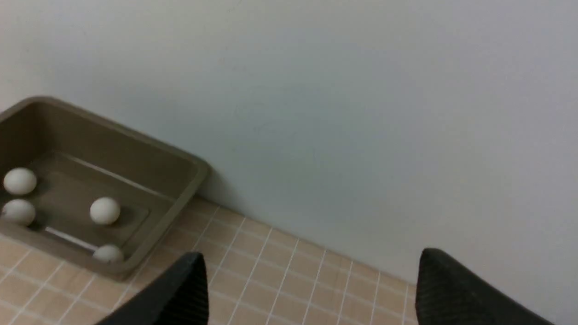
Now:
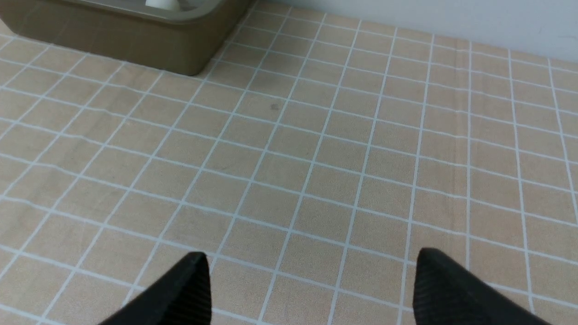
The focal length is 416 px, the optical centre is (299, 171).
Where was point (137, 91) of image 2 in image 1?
[70, 296]
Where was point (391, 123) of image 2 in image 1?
out of view
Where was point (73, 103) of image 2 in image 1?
[13, 305]
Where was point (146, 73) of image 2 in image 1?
[80, 275]
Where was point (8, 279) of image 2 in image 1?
out of view
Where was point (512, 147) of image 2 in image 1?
out of view
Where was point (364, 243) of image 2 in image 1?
out of view
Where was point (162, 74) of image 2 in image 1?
[94, 277]
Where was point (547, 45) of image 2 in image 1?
[407, 276]
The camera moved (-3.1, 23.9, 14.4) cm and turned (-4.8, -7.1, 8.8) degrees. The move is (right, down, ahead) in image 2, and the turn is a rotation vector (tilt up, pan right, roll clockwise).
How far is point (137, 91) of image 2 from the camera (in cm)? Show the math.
Same point in image 1: (70, 296)
Lens distortion: small
Without the rotation = (70, 296) rotated by (4.8, 7.1, -8.8) degrees = (155, 280)
Disparity in y = 280 - 91 = 189 px
Pixels from centre = 280 - 171 = 109 px
Depth = (focal length * move down - pixels from centre * move ahead) / disparity = (416 * 23.9 - 109 * 14.4) / 189 = (9942.4 - 1569.6) / 189 = 8372.8 / 189 = 44.3 cm
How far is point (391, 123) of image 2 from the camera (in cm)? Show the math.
Same point in image 1: out of view, so can't triangulate
Estimated depth ~ 43.9 cm
